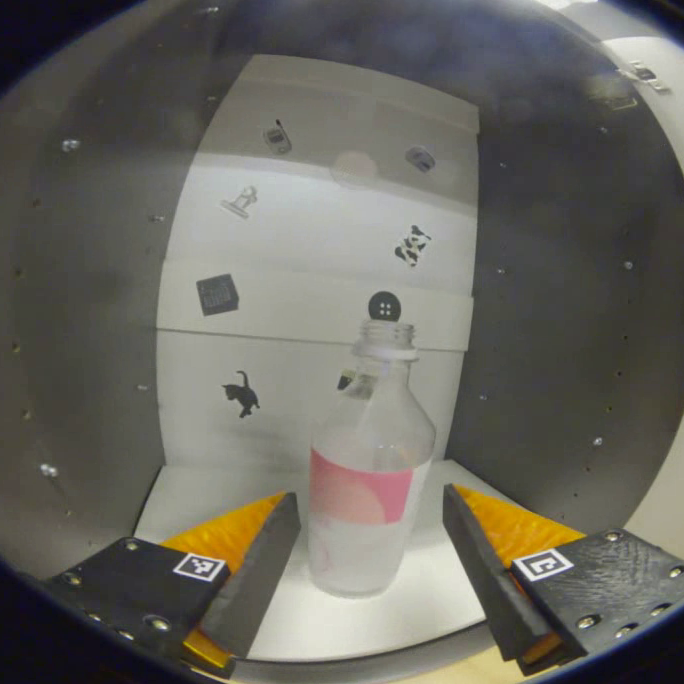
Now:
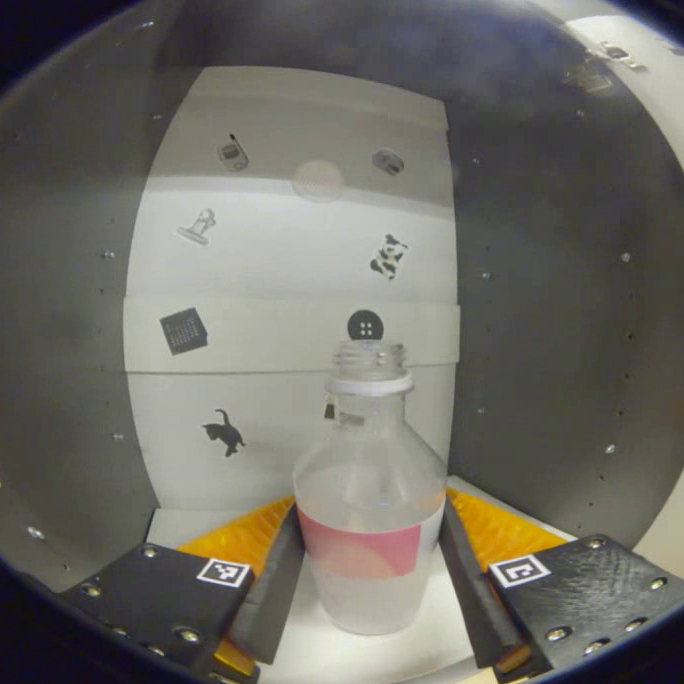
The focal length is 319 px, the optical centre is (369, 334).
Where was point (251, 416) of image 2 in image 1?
[269, 381]
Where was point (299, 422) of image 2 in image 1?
[311, 392]
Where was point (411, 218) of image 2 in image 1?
[437, 212]
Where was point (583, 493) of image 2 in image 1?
[569, 481]
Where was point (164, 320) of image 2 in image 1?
[200, 283]
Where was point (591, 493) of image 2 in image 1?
[576, 481]
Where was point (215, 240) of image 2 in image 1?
[255, 215]
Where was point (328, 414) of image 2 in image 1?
[341, 385]
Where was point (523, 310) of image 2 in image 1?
[531, 305]
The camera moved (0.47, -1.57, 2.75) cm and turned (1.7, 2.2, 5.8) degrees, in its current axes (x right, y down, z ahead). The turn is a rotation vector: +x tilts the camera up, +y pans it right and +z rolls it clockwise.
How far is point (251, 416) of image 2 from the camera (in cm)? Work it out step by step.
Match in image 1: (269, 381)
Lens distortion: too large to triangulate
Depth ≈ 29.4 cm
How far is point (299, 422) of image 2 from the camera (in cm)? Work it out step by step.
Match in image 1: (311, 392)
Lens distortion: too large to triangulate
Depth ≈ 31.3 cm
